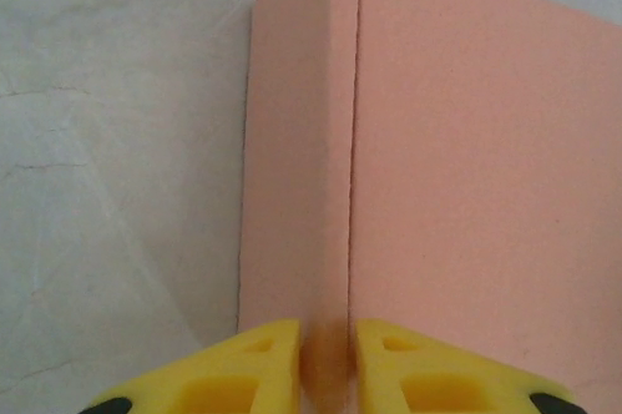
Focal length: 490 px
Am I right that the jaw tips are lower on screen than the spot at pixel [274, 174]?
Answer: Yes.
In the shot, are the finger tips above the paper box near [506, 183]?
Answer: No.
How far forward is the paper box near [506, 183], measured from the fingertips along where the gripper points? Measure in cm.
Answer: Still 3.4 centimetres.
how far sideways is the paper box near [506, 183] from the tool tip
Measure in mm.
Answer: 43 millimetres to the right to line up with the paper box near [506, 183].
